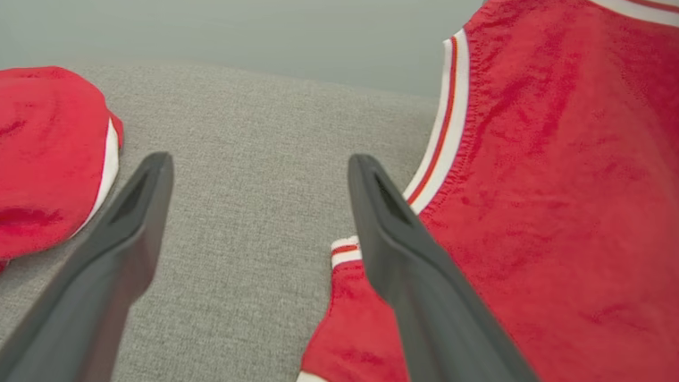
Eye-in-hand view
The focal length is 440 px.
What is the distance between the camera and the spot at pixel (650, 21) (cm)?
26.3 cm
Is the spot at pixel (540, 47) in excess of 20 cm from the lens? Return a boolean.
true
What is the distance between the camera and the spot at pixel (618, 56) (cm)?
26.3 cm
